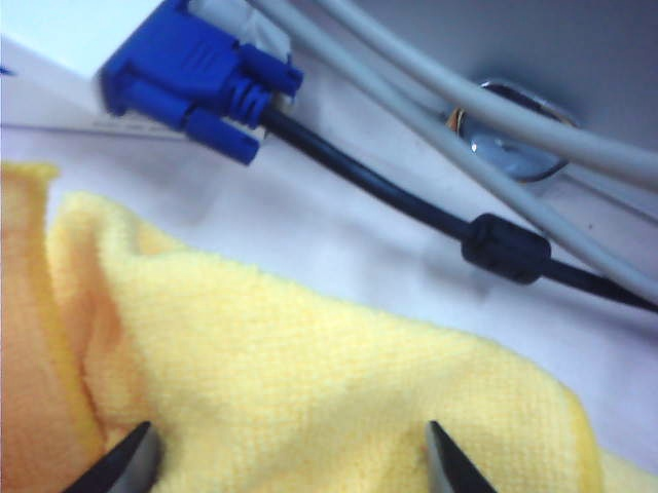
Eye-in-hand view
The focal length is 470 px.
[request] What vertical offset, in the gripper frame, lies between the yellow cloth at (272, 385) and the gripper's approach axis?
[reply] 0.008 m up
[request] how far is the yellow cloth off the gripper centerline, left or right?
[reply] 0.004 m to the left
